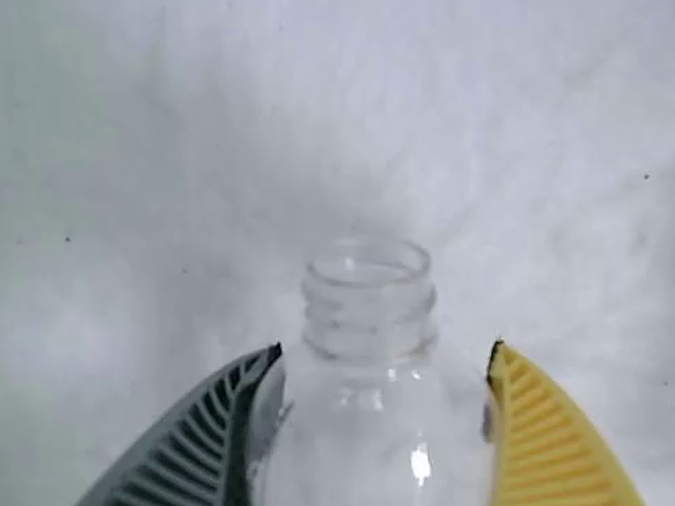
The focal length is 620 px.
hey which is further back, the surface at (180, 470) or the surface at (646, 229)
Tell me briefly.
I think the surface at (646, 229).
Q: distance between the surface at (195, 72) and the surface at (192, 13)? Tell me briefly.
12 mm or so.
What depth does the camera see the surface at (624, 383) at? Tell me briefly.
I'd estimate 144 mm.
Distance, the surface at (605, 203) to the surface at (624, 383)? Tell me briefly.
approx 43 mm
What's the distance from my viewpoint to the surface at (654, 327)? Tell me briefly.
Approximately 141 mm.
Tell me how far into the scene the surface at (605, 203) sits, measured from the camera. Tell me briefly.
It's roughly 137 mm from the lens.
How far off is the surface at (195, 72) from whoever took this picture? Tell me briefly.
Estimated at 137 mm.
